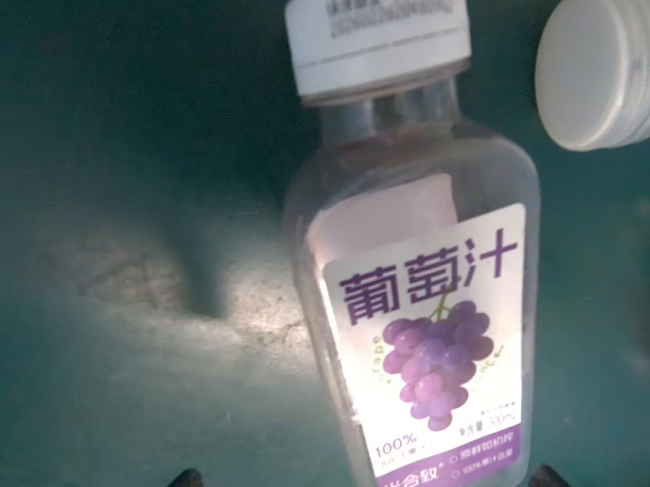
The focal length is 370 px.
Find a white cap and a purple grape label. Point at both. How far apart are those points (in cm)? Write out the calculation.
White cap: at (377, 26), depth ≈ 7.0 cm
Purple grape label: at (424, 297), depth ≈ 9.3 cm
Offset in the image plane ≈ 5.2 cm
Depth offset = 9.3 - 7.0 = 2.3 cm
Straight-line distance = sqrt(offset in the image plane^2 + depth offset^2) = sqrt(5.2^2 + 2.3^2) = 5.7 cm
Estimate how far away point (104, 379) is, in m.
0.124
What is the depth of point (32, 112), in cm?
9.1
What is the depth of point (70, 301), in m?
0.111
